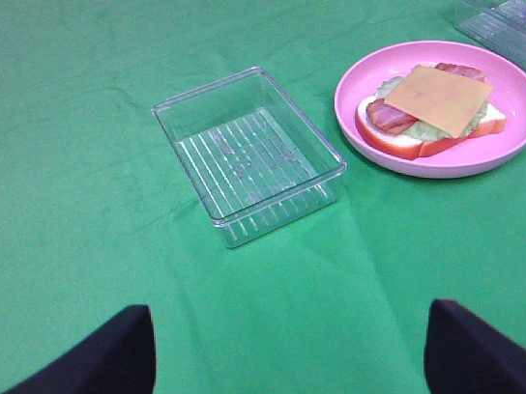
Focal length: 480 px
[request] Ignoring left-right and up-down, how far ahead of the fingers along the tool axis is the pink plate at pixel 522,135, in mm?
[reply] around 368 mm
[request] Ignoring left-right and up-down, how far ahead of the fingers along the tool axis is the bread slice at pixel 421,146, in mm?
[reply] around 365 mm
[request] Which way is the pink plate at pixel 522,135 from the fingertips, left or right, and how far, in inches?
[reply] right 9.4 in
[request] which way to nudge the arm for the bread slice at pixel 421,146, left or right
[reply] right
